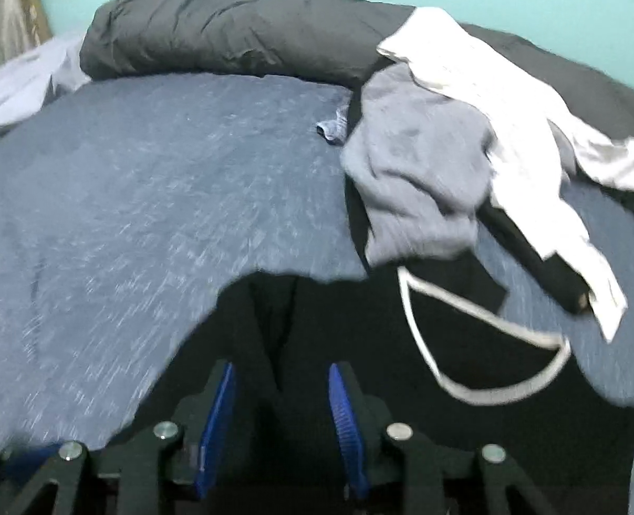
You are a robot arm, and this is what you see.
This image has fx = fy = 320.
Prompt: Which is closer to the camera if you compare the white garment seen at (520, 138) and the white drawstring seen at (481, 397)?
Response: the white drawstring

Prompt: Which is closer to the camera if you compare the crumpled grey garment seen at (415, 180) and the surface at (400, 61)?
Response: the crumpled grey garment seen at (415, 180)

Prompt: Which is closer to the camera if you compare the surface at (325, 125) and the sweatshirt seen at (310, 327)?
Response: the sweatshirt seen at (310, 327)

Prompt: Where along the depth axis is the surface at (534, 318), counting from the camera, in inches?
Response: 10.0 in

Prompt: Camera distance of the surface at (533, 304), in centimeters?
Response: 26.5 cm

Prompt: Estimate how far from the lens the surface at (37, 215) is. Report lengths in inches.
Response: 11.8 in

